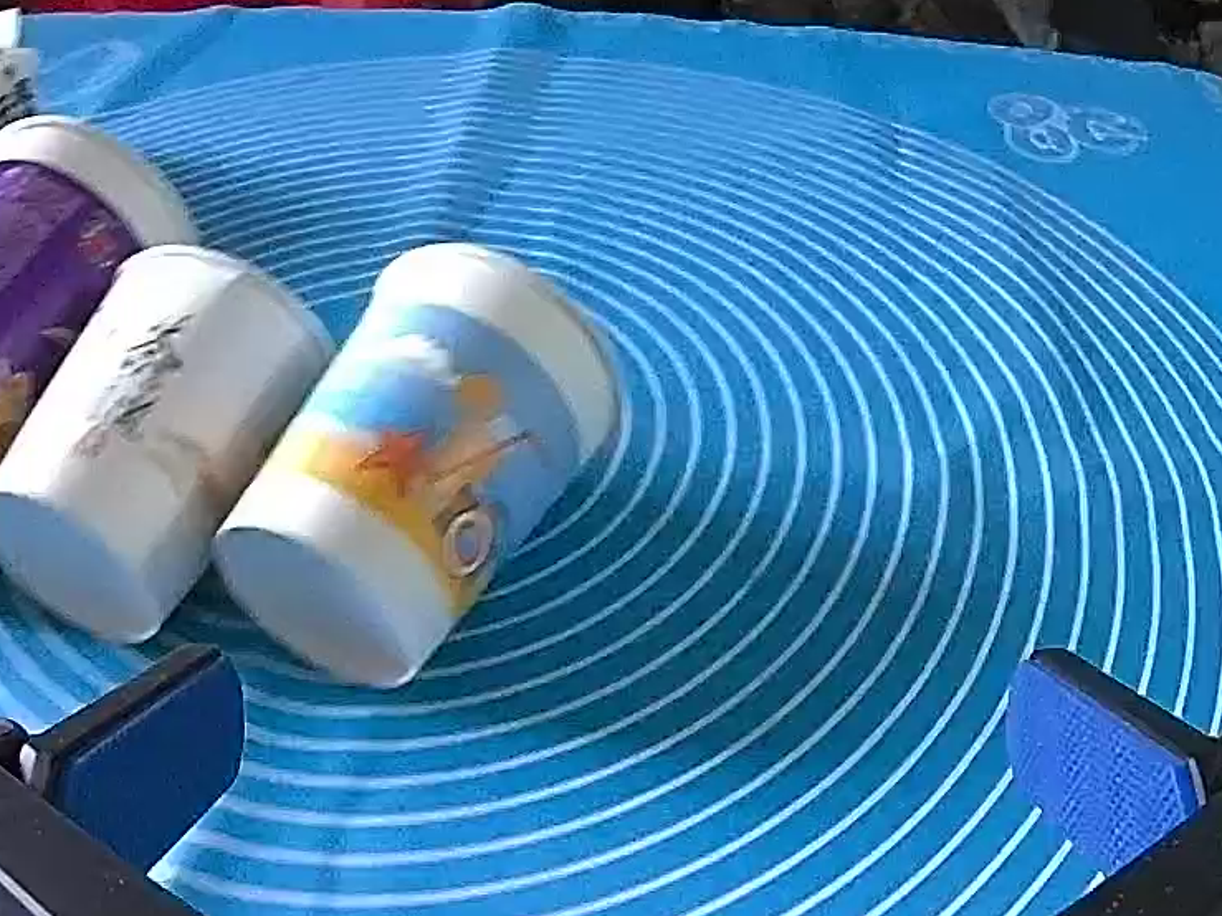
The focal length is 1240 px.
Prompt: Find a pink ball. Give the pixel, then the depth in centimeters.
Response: not in the image

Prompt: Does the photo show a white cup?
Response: yes

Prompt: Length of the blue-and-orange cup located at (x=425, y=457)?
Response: approx. 9.7 cm

